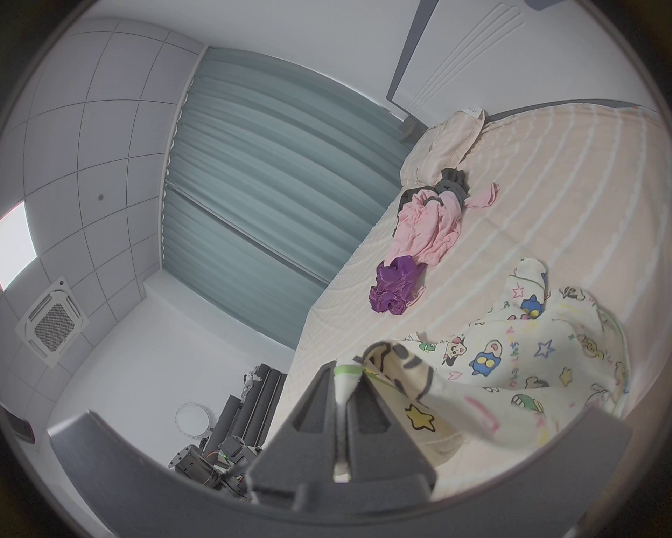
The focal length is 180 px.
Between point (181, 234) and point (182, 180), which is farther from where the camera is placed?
point (181, 234)

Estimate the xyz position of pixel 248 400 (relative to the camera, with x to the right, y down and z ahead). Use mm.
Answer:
(-1158, 1762, 1960)

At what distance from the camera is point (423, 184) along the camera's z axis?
29.43 inches

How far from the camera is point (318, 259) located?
6.304 feet

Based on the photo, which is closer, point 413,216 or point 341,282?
point 413,216

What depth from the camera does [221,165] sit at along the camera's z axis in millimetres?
1531

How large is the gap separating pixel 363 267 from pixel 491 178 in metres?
0.780

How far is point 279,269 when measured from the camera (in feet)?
6.750

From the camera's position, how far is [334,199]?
5.231 feet

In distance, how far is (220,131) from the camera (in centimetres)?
135.2

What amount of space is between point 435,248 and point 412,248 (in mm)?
80

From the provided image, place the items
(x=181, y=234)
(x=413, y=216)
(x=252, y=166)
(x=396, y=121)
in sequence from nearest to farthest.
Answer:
(x=413, y=216), (x=396, y=121), (x=252, y=166), (x=181, y=234)

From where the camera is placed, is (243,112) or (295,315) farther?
(295,315)

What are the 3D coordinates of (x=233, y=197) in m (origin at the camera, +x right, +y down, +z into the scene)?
(-1.075, -0.759, 1.694)

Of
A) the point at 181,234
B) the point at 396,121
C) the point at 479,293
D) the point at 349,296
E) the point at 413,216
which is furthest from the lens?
the point at 181,234

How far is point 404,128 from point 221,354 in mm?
3670

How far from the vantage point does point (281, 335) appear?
2665mm

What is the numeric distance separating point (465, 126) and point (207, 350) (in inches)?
144.03

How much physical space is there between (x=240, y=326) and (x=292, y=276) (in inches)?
56.50

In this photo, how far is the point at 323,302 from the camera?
1.534 meters

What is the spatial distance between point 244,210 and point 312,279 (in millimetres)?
1060

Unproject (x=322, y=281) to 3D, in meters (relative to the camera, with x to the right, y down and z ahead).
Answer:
(-0.145, 0.137, 2.055)

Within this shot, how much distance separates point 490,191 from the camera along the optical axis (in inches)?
14.43
